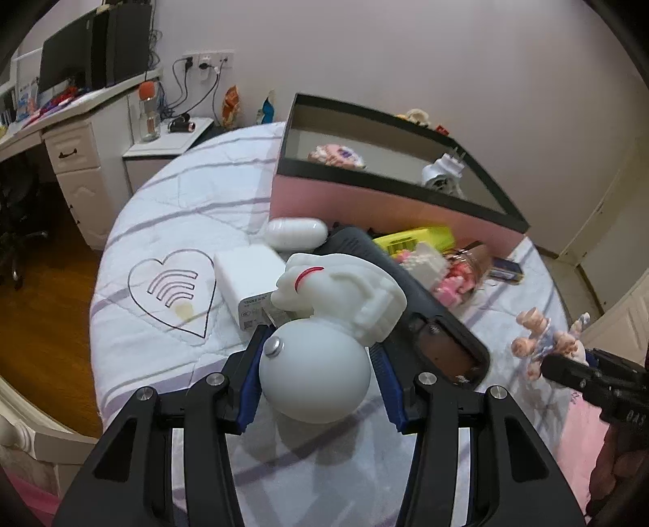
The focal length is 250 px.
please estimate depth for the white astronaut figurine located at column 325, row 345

~8 centimeters

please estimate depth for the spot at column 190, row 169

~22 centimeters

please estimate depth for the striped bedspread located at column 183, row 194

~20 centimeters

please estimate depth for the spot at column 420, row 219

~20 centimeters

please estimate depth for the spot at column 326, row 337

~9 centimeters

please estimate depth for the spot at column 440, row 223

~21 centimeters

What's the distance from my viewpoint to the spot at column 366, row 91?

~95 centimeters

